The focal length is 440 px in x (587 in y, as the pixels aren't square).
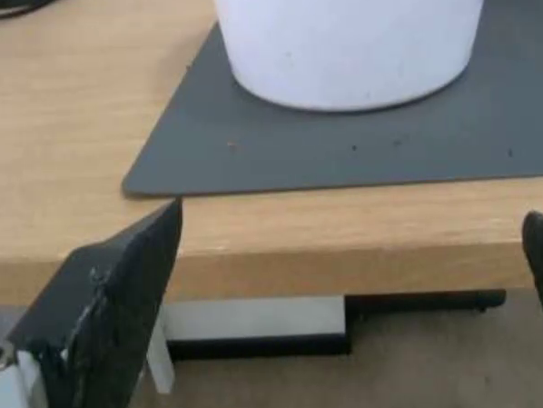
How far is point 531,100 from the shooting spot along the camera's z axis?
292 millimetres

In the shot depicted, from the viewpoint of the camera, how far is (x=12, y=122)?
0.37 meters

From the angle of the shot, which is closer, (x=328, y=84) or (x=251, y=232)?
(x=251, y=232)

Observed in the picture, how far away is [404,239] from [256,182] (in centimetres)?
9.0

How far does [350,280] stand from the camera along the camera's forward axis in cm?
22.8

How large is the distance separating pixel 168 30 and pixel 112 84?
121mm

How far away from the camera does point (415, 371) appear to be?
1.08 m

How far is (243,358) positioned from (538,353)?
0.77 metres

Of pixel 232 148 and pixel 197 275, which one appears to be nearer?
pixel 197 275

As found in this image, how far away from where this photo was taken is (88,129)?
0.34m

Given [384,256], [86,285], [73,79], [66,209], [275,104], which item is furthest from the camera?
[73,79]

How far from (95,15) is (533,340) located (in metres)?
1.14

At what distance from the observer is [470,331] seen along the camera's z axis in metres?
1.15

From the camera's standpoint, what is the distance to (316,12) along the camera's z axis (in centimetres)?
26.6

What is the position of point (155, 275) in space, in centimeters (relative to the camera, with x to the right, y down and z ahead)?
(-2.9, 1.4, 11.4)

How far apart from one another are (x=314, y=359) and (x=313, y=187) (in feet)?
3.20

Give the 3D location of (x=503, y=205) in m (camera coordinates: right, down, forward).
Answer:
(0.122, 0.001, 0.223)

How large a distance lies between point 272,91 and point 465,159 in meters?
0.13

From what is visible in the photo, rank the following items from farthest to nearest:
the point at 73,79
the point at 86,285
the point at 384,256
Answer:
1. the point at 73,79
2. the point at 384,256
3. the point at 86,285

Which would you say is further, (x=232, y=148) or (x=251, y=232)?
(x=232, y=148)

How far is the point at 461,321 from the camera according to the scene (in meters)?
1.18

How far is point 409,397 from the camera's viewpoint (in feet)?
3.38

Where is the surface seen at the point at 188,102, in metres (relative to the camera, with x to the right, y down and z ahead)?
(-0.062, -0.058, 0.348)
